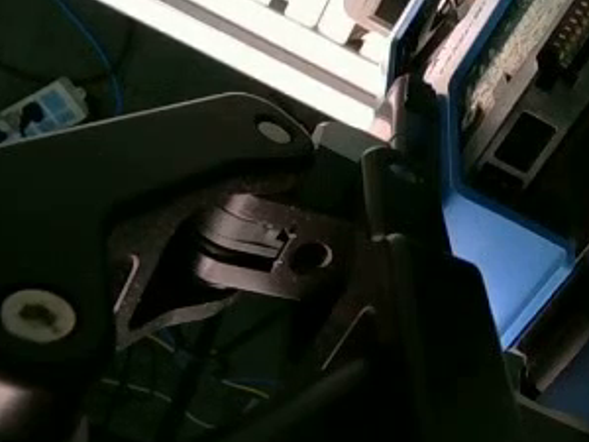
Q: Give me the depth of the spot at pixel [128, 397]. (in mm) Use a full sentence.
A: The spot at pixel [128, 397] is at a depth of 1706 mm.
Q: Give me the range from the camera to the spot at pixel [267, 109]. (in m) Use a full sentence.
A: Along the camera's viewing axis, the spot at pixel [267, 109] is 0.119 m out.
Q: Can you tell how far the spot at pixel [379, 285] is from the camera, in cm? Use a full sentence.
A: The distance from the camera to the spot at pixel [379, 285] is 9.3 cm.
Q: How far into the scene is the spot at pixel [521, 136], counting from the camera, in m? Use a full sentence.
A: Along the camera's viewing axis, the spot at pixel [521, 136] is 0.126 m out.
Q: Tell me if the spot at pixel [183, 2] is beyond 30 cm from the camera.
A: Yep.
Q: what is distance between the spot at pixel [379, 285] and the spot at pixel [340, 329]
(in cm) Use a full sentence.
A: The direct distance between the spot at pixel [379, 285] and the spot at pixel [340, 329] works out to 0.9 cm.
